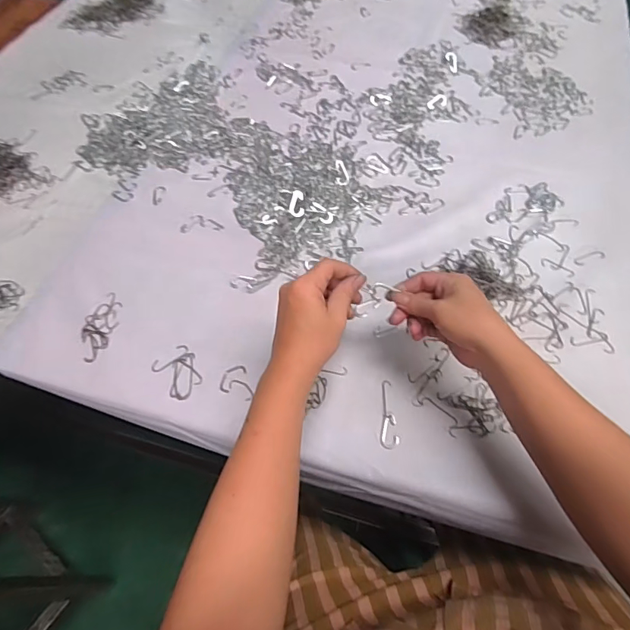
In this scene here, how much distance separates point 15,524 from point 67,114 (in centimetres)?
94.1

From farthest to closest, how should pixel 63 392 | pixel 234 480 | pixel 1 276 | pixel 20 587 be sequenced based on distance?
pixel 20 587
pixel 1 276
pixel 63 392
pixel 234 480

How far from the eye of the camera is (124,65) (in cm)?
84.2

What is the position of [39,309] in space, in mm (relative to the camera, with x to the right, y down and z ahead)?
(-350, -10, 594)

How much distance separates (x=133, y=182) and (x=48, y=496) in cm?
85.9

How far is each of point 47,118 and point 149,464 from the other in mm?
899

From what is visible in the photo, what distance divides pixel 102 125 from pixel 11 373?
0.440m

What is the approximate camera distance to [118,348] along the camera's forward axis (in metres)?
0.551

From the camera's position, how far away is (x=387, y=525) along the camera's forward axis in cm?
103.8

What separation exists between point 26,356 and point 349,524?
831 millimetres

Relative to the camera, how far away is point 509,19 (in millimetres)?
816

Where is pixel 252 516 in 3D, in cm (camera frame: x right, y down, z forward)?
(-4.4, 14.8, 34.5)

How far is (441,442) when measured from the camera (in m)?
0.458

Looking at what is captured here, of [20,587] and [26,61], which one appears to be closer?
[26,61]

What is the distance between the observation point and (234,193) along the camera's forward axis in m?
0.657

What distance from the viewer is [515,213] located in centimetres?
59.1

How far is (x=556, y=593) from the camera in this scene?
460mm

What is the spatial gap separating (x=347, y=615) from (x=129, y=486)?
952mm

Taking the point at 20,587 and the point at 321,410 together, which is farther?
the point at 20,587

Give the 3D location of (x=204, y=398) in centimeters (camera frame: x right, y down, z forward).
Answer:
(-12.0, 9.1, 51.1)

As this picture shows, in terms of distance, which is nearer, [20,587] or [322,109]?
[322,109]

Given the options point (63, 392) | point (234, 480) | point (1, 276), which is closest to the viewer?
point (234, 480)

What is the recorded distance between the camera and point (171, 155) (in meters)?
0.702
